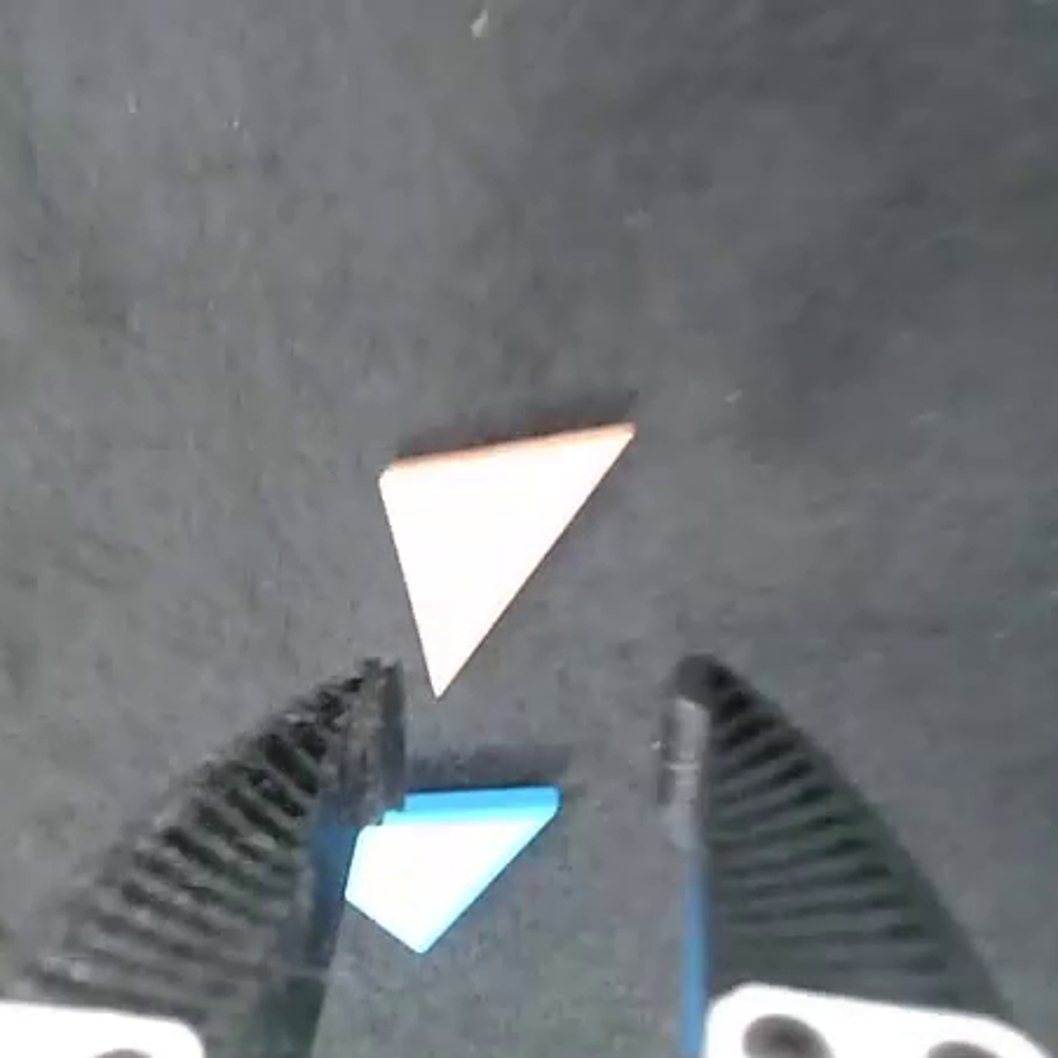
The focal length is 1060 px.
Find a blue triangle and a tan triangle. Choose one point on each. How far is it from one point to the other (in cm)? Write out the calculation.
Blue triangle: at (444, 852), depth ≈ 16.7 cm
Tan triangle: at (484, 529), depth ≈ 14.9 cm
Gap across the image ≈ 5.1 cm
Depth gap = 16.7 - 14.9 = 1.8 cm
Total distance = √(gap across the image² + depth gap²) = √(5.1² + 1.8²) = 5.4 cm
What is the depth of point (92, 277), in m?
0.149
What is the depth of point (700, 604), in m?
0.156
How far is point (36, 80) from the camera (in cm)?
14.1
